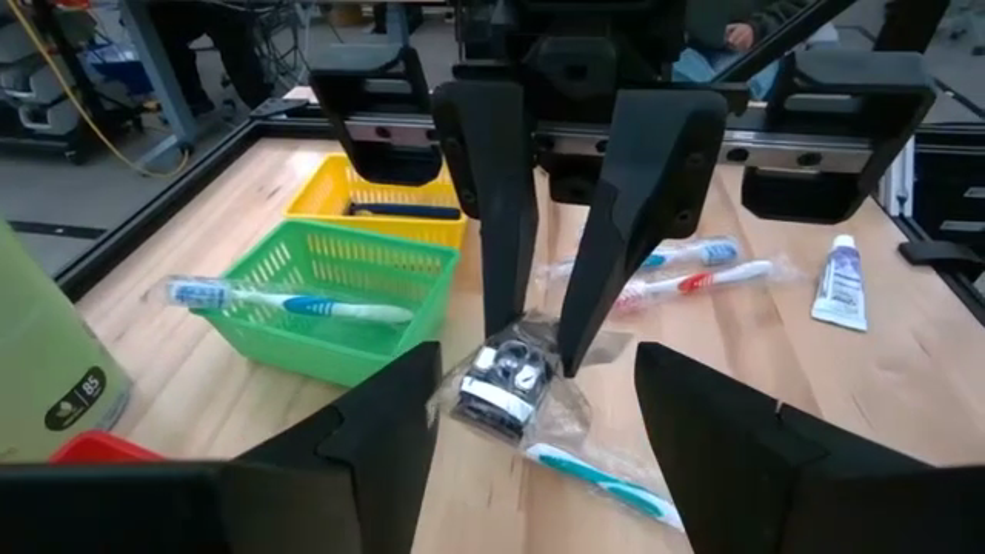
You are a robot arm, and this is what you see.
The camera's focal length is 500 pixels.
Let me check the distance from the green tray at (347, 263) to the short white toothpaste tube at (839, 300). 15.5 inches
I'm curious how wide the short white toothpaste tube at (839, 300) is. 1.3 inches
